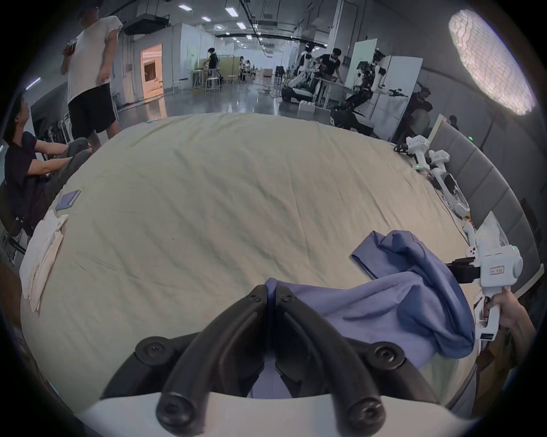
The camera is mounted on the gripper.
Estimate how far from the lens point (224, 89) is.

Estimated at 3708 millimetres.

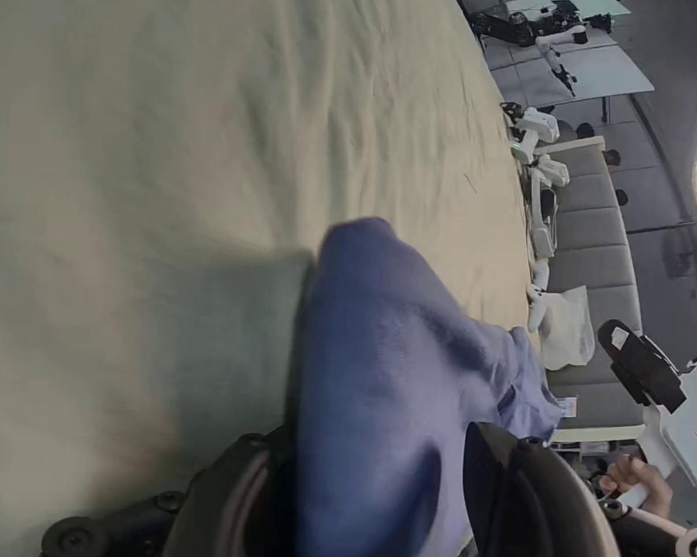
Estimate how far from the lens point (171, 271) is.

Estimated at 85 millimetres.

